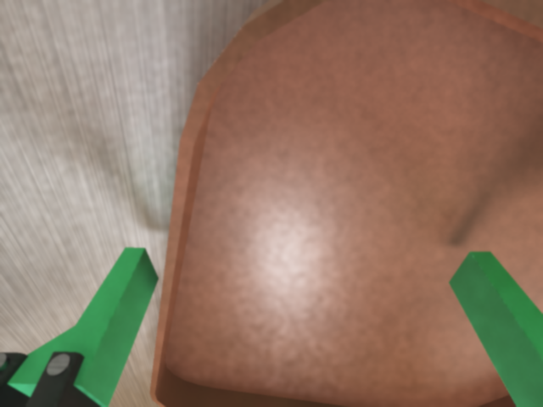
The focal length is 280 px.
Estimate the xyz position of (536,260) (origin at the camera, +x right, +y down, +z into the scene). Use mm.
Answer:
(105, 23, 112)

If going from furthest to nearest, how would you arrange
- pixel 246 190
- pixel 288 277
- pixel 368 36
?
1. pixel 288 277
2. pixel 246 190
3. pixel 368 36

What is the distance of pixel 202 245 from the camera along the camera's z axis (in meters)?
0.111

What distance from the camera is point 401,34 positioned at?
0.064m

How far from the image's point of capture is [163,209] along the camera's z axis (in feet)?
0.341

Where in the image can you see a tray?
(352, 204)

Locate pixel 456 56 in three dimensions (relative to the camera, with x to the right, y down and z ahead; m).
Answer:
(0.043, -0.035, 0.066)

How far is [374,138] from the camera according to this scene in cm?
8.0

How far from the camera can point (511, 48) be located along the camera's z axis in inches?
2.56

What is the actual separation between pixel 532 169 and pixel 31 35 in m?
0.142

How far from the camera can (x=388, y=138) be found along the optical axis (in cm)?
8.0

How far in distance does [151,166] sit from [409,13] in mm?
81

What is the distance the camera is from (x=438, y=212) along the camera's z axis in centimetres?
9.7

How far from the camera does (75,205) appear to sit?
0.104m

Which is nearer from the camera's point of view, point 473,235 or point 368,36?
point 368,36

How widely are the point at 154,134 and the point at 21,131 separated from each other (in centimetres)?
4.0

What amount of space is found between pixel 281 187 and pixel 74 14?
68 millimetres

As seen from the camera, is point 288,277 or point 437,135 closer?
point 437,135
